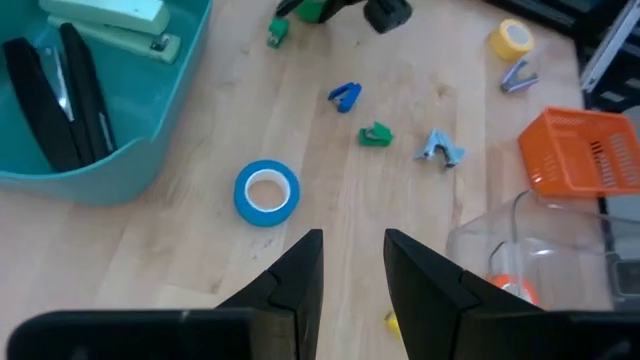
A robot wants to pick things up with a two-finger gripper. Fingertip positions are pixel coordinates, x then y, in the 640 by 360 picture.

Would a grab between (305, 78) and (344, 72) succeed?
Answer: No

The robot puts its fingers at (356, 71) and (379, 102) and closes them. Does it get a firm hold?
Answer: No

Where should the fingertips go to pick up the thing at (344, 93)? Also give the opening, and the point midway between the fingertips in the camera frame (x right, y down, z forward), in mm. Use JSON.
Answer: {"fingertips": [[333, 84], [358, 114]], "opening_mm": 49, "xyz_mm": [28, -101, 390]}

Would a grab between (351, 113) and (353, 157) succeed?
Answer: No

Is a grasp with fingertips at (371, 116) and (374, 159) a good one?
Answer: Yes

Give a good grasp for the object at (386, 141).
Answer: [[370, 116], [377, 160]]

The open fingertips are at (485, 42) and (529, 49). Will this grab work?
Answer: Yes

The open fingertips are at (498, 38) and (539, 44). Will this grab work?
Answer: No

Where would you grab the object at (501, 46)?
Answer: [[486, 43], [529, 58]]

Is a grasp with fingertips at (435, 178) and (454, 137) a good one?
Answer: Yes

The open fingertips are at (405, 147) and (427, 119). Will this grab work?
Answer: No

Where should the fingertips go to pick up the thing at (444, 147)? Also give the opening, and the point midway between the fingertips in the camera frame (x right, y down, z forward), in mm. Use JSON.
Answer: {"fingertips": [[420, 128], [455, 174]], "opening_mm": 71, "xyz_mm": [142, -40, 400]}

